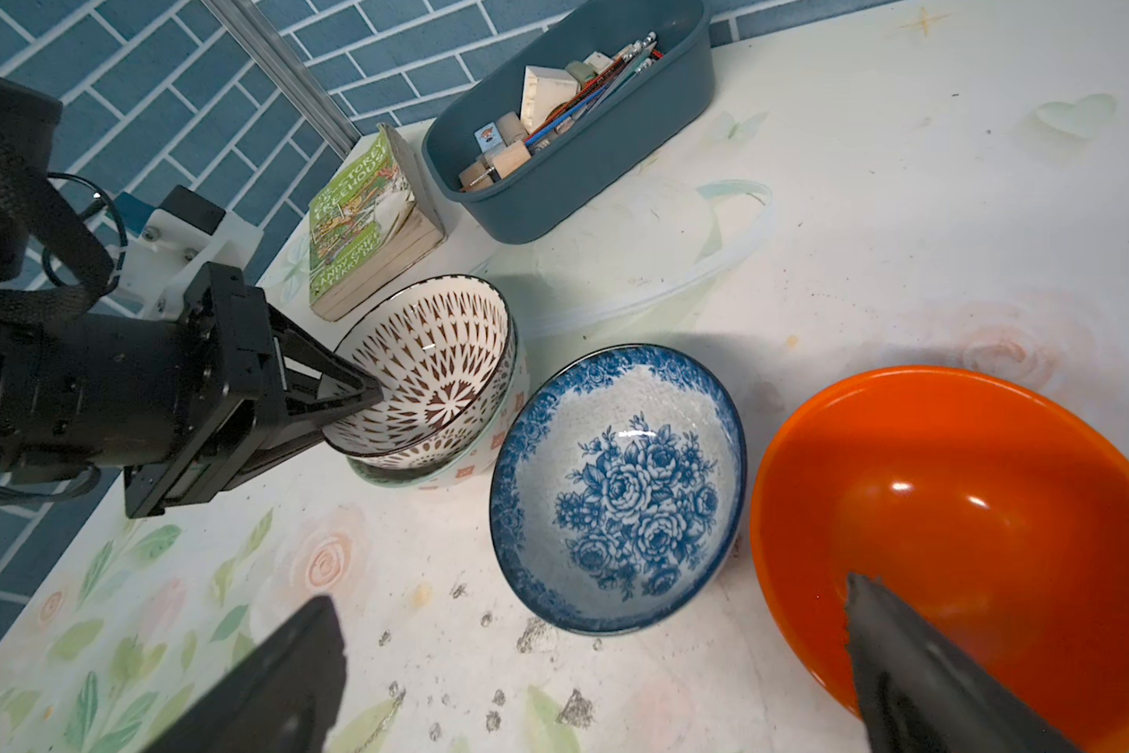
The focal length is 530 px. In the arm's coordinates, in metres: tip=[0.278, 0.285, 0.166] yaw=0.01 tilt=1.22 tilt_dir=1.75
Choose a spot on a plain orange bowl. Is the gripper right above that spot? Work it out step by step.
Plain orange bowl: pixel (931, 481)
Spot straight below the gripper: (757, 716)
Gap right in the picture ~ 0.085 m
Gap up in the picture ~ 0.065 m
Picture right, in the arm's axes = (cos(yaw), sin(yaw)) = (cos(0.01), sin(0.01)) = (1.000, 0.010)
Picture up, in the arm's axes = (-sin(yaw), cos(yaw)) = (-0.010, 1.000)
Move = gap right * picture right + gap up * picture up = 0.085 * (1.000, 0.010) + 0.065 * (-0.010, 1.000) = (0.084, 0.066) m
New position = tip + move = (0.278, 0.285) + (0.084, 0.066) = (0.362, 0.351) m
Distance to move = sqrt(0.084**2 + 0.066**2) = 0.107 m
Lined up (within 0.02 m)? 0.107 >= 0.02, so no
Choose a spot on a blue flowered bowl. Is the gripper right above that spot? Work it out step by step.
Blue flowered bowl: pixel (619, 475)
Spot straight below the gripper: (757, 716)
Gap right in the picture ~ -0.046 m
Gap up in the picture ~ 0.094 m
Picture right, in the arm's axes = (cos(yaw), sin(yaw)) = (cos(0.01), sin(0.01)) = (1.000, 0.010)
Picture up, in the arm's axes = (-sin(yaw), cos(yaw)) = (-0.010, 1.000)
Move = gap right * picture right + gap up * picture up = -0.046 * (1.000, 0.010) + 0.094 * (-0.010, 1.000) = (-0.047, 0.094) m
New position = tip + move = (0.278, 0.285) + (-0.047, 0.094) = (0.231, 0.379) m
Distance to move = sqrt((-0.047)**2 + 0.094**2) = 0.105 m
Lined up (within 0.02 m)? 0.105 >= 0.02, so no
